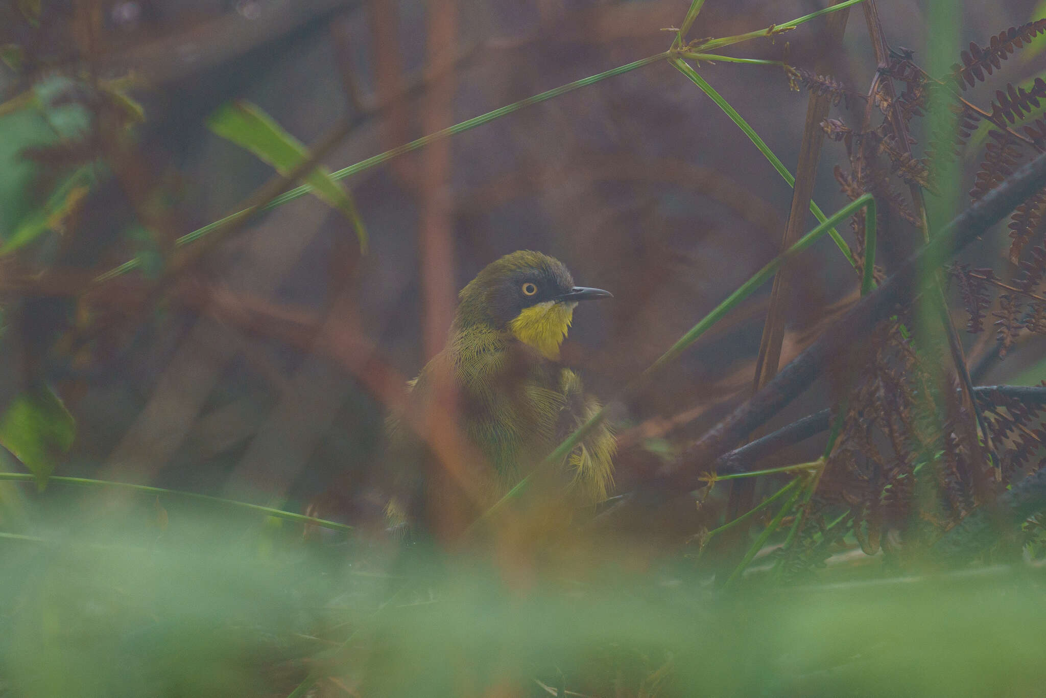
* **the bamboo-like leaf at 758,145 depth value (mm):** 169
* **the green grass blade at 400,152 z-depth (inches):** 7
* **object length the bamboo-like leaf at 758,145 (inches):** 2
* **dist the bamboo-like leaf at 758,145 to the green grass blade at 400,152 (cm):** 8
